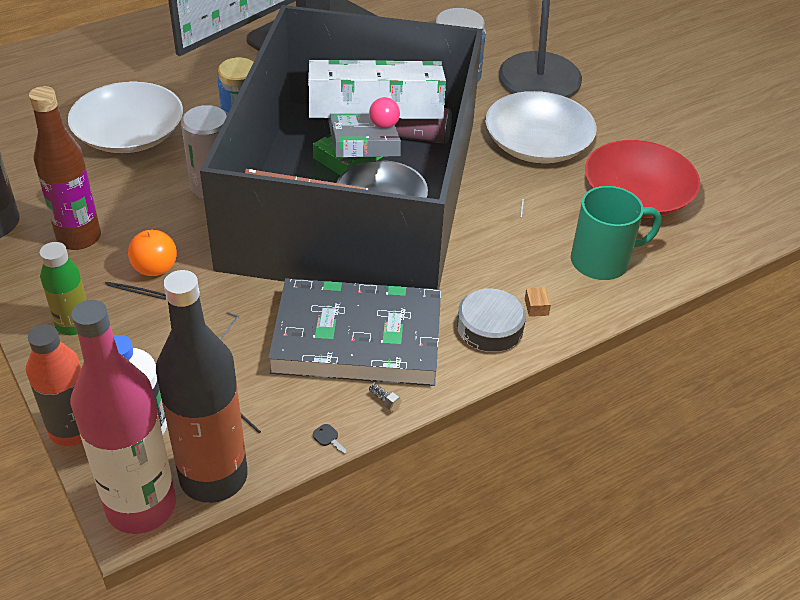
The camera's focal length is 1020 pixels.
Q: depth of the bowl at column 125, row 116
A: 1.59m
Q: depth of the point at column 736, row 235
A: 1.45m
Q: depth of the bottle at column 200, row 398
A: 0.99m
